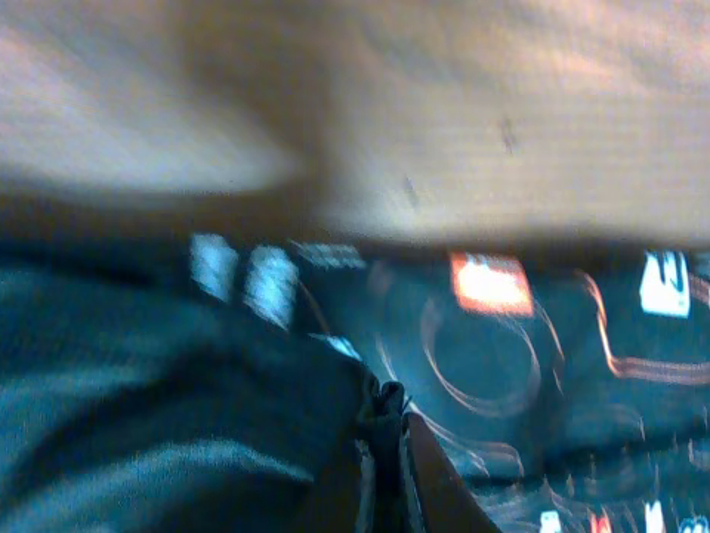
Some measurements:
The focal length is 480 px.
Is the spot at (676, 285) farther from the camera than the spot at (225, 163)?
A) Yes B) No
A) Yes
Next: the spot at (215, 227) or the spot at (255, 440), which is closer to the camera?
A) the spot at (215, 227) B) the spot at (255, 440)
A) the spot at (215, 227)
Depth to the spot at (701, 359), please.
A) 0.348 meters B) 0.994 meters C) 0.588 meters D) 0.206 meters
D) 0.206 meters
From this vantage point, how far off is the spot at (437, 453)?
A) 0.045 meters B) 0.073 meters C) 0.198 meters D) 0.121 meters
B) 0.073 meters
